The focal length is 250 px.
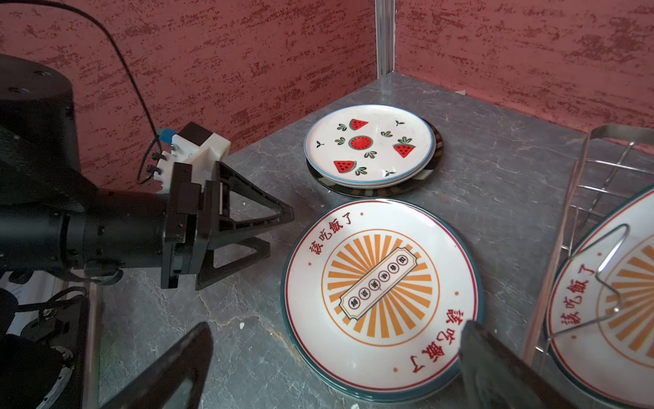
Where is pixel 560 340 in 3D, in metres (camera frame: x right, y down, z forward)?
(0.185, 0.100, 0.200)

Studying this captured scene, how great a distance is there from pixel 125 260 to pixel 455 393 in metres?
0.282

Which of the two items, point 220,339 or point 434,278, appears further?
point 220,339

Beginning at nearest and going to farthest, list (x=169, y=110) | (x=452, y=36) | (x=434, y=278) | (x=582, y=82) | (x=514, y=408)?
1. (x=514, y=408)
2. (x=434, y=278)
3. (x=582, y=82)
4. (x=169, y=110)
5. (x=452, y=36)

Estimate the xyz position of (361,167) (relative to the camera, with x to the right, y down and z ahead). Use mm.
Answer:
(53, -54, 383)

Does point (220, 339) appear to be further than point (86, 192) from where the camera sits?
Yes

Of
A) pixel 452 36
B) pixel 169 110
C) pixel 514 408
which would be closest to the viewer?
pixel 514 408

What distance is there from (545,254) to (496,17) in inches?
15.58

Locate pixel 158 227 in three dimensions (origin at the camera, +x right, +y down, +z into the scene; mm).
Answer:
(-124, 16, 191)

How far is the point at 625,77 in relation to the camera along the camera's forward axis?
1.113 feet

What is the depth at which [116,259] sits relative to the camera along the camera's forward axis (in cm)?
18.4

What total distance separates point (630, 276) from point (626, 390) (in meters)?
0.080

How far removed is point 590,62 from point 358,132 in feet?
1.165

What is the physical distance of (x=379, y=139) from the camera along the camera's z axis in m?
0.424

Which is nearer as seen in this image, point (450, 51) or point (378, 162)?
point (378, 162)

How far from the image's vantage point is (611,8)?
1.042 ft

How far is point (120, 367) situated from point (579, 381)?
0.416 meters

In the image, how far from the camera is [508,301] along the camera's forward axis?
0.843ft

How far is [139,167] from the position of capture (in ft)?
1.647

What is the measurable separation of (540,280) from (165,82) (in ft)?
2.024

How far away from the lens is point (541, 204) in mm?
322

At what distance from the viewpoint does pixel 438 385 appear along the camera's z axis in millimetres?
197

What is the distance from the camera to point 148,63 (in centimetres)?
42.8
